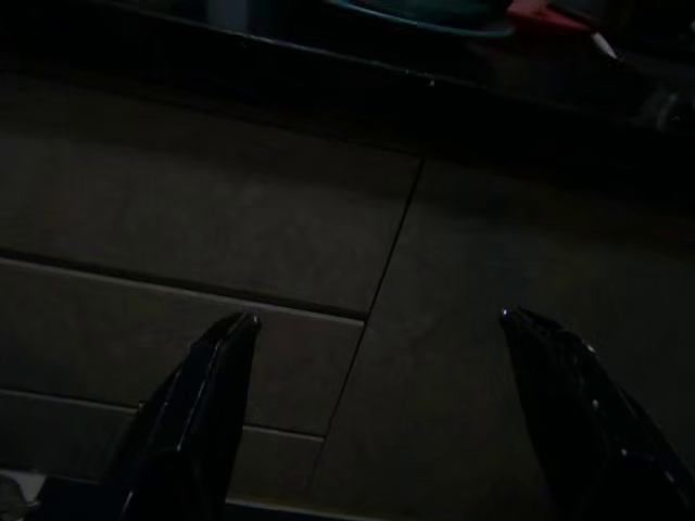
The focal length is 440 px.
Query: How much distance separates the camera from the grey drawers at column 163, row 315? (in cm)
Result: 42.0 centimeters.
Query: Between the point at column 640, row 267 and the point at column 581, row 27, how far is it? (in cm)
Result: 25.1 centimeters.
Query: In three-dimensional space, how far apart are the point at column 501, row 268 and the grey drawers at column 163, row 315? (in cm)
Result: 31.1 centimeters.
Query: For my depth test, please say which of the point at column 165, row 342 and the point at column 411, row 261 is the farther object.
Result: The point at column 165, row 342.
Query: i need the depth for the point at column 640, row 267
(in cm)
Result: 35.5 centimeters.
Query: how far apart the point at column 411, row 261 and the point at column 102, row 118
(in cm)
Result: 24.6 centimeters.
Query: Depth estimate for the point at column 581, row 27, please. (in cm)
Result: 43.7 centimeters.
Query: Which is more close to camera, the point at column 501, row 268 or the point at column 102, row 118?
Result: The point at column 102, row 118.
